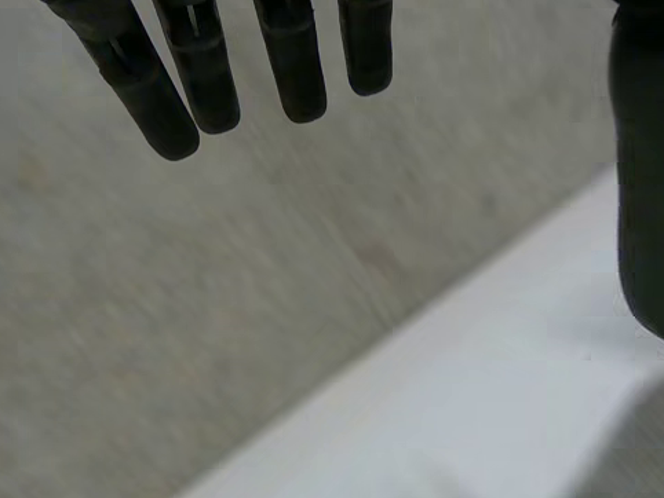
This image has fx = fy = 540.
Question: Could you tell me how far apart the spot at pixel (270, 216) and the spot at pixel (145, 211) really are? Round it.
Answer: 14 cm

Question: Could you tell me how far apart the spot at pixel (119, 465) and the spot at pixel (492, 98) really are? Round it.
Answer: 67 cm

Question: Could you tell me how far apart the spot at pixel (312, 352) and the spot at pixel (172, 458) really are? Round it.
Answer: 21 cm

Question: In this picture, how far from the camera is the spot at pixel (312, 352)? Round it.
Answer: 69 cm

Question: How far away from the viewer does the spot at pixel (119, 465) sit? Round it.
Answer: 64 cm

